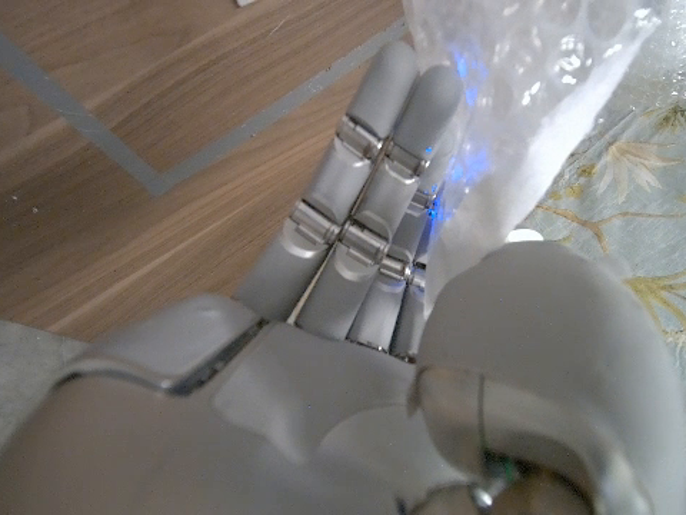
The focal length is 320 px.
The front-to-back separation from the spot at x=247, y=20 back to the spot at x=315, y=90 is 2.9 in.
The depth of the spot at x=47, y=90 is 11.8 in.
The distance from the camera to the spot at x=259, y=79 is 14.2 in.
